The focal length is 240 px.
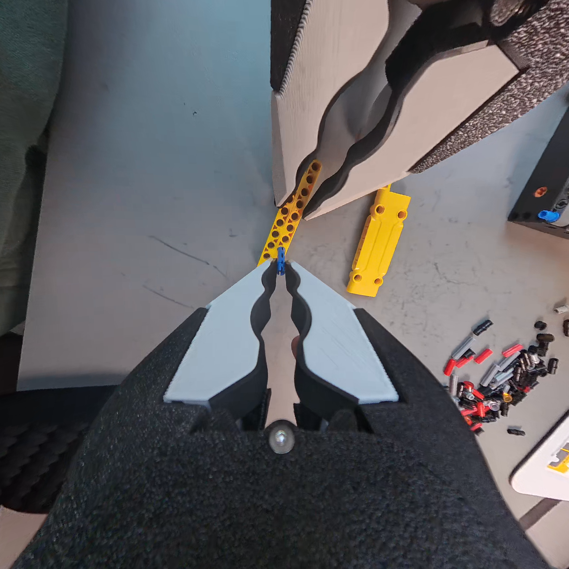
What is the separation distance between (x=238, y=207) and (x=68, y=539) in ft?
0.496

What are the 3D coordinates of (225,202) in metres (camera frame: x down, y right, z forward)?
(-0.054, -0.039, 0.157)

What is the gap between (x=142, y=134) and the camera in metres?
0.141

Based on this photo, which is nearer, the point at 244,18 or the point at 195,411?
the point at 195,411

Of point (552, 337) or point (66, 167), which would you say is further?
point (552, 337)

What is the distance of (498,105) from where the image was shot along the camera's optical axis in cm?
8.0

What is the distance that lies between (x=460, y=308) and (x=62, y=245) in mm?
299

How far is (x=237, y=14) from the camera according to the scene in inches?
4.95

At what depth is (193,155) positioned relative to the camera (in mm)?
146

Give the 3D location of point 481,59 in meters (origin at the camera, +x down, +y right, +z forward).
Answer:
(-0.068, 0.059, 0.072)

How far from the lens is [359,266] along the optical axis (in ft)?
0.559

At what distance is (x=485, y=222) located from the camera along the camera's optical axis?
174 mm

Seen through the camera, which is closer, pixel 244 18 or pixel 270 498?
pixel 270 498

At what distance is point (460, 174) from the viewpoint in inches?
6.37

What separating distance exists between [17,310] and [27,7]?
0.570 feet

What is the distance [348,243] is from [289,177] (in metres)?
0.073

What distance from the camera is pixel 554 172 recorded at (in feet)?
0.496
